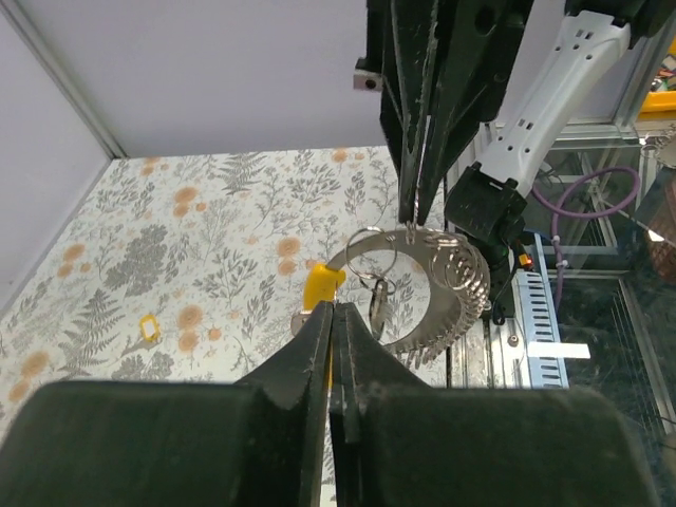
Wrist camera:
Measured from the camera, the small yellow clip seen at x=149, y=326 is 60.4 centimetres away.
